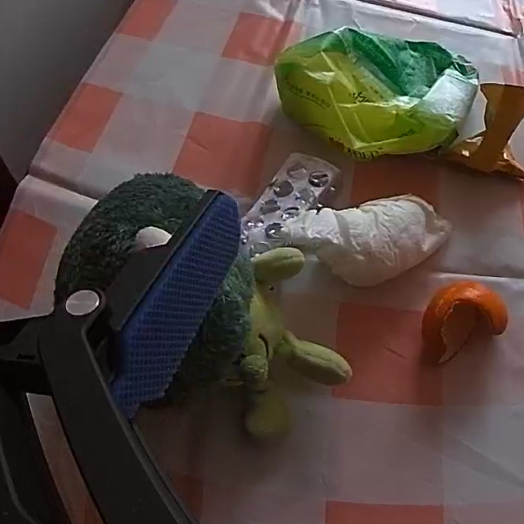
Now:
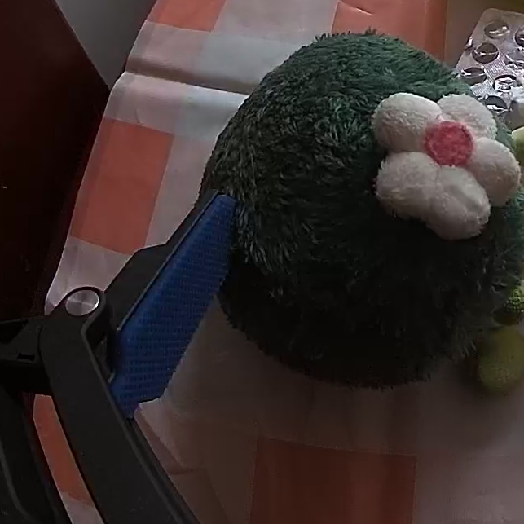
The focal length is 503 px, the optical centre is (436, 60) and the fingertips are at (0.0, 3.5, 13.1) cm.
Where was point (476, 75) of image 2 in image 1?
[271, 206]
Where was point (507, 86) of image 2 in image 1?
[289, 216]
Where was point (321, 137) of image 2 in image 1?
[111, 246]
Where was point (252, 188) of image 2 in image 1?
[76, 272]
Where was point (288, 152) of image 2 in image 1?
[94, 254]
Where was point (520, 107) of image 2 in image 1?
[283, 234]
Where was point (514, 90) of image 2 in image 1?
[290, 220]
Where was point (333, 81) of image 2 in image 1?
[124, 213]
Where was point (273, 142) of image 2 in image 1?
[88, 246]
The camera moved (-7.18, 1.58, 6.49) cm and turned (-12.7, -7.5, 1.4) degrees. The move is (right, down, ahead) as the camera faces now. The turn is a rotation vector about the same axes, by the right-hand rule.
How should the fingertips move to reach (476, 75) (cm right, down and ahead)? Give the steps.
Same point in image 1: (271, 206)
Lens distortion: too large to triangulate
Depth ~ 21.8 cm
Right of the camera = (x - centre x) * depth / focal length = (476 - 436) * 21.8 / 503 = 1.7 cm
Down from the camera = (y - centre y) * depth / focal length = (75 - 60) * 21.8 / 503 = 0.7 cm
Offset = (right, down, depth) - fingertips = (1.7, 0.7, 21.8) - (0.0, 3.5, 13.1) = (1.7, -2.8, 8.7) cm
If I closed now, would that point be between the fingertips? no
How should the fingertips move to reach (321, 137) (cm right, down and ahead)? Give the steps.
Same point in image 1: (111, 246)
Lens distortion: too large to triangulate
Depth ~ 11.4 cm
Right of the camera = (x - centre x) * depth / focal length = (321 - 436) * 11.4 / 503 = -2.6 cm
Down from the camera = (y - centre y) * depth / focal length = (137 - 60) * 11.4 / 503 = 1.7 cm
Offset = (right, down, depth) - fingertips = (-2.6, 1.7, 11.4) - (0.0, 3.5, 13.1) = (-2.6, -1.8, -1.7) cm
If I closed now, would that point be between the fingertips? no
